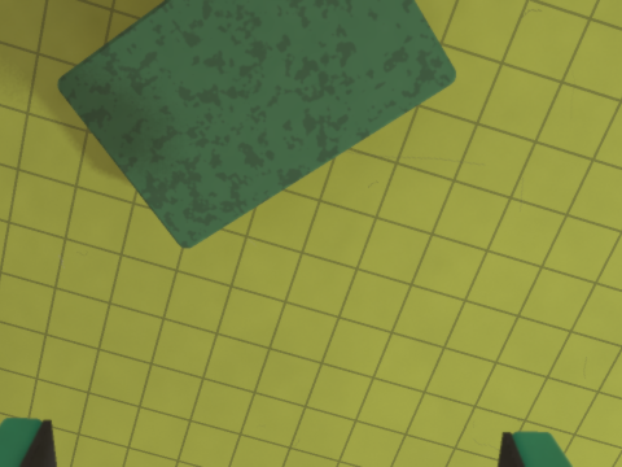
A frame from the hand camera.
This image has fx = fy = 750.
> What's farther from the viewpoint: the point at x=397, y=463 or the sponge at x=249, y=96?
point at x=397, y=463
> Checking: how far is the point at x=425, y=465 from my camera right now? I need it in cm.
29.0
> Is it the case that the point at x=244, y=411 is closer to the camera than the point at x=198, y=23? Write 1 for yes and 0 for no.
0
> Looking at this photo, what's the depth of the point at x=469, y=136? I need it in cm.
24.2
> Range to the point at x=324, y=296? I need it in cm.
26.3
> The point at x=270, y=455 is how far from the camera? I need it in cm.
28.9
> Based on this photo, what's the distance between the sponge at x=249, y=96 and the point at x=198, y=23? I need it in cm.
2.3
